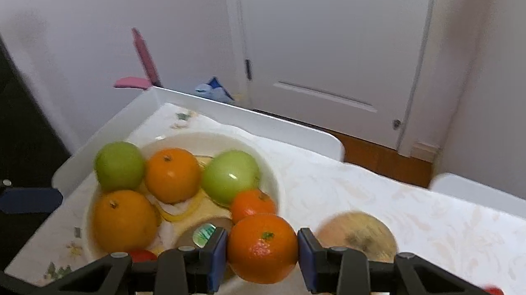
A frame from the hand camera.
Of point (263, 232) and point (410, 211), point (263, 232) is higher.
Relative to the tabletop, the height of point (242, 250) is 0.137m.
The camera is 0.257m above the tabletop.
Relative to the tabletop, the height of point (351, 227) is 0.059m.
